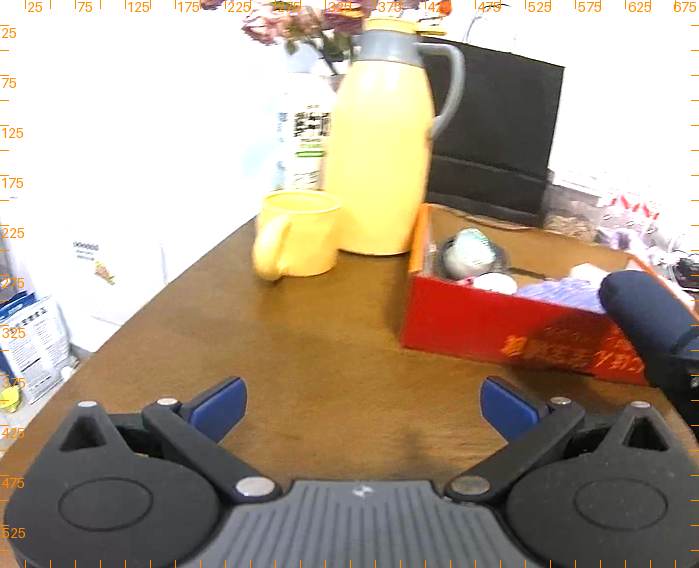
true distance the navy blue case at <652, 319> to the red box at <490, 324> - 138 mm
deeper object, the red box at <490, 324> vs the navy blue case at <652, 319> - the red box
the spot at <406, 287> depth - 408 mm
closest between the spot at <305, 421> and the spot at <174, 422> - the spot at <174, 422>
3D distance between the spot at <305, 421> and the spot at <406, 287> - 218 mm
